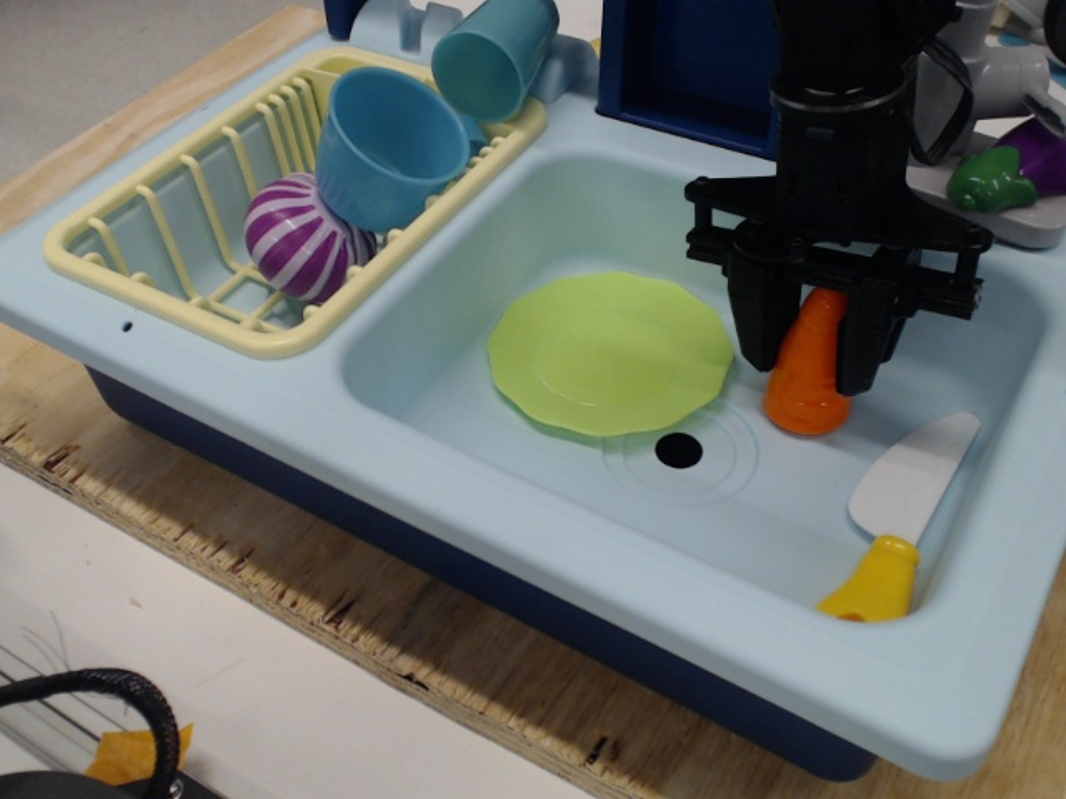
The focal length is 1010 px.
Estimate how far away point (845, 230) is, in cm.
32.0
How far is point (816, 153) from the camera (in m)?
0.31
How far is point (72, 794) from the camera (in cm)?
25.9
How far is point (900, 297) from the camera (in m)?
0.33
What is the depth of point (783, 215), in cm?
33.0
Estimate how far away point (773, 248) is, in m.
0.35
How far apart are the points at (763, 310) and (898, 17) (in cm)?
10.9
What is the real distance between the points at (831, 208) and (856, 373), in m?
0.06
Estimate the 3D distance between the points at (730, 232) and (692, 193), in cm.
2.1
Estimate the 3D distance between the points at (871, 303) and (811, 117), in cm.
6.7
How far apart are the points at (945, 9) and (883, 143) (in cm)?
4.1
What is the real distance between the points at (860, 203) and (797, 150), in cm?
2.6
